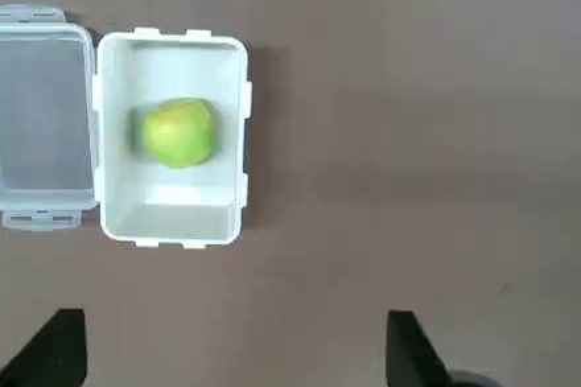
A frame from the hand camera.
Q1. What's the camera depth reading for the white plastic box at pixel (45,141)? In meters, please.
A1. Estimated at 0.628 metres.

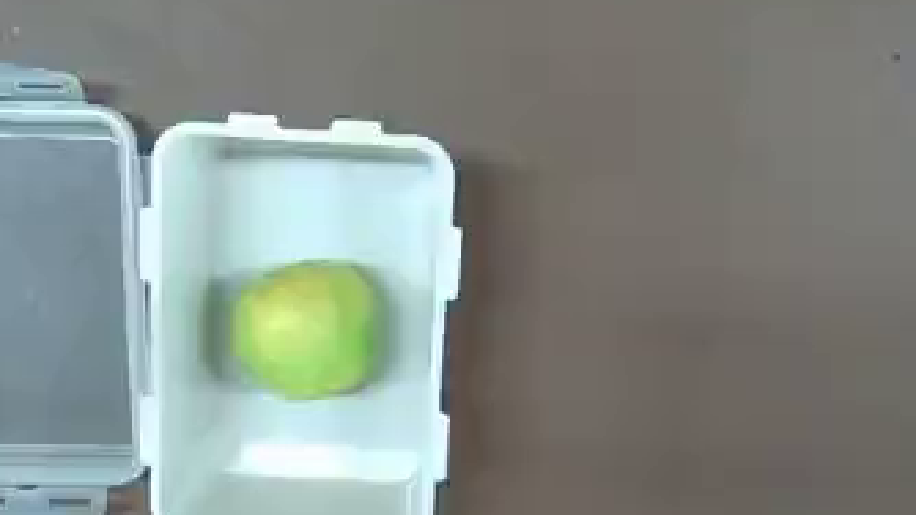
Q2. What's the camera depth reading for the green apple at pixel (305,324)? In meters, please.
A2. Estimated at 0.541 metres.

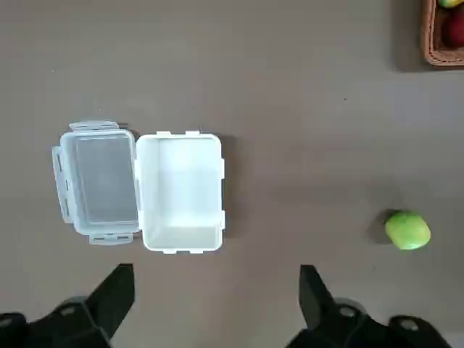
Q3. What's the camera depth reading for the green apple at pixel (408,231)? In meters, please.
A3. Estimated at 0.569 metres.

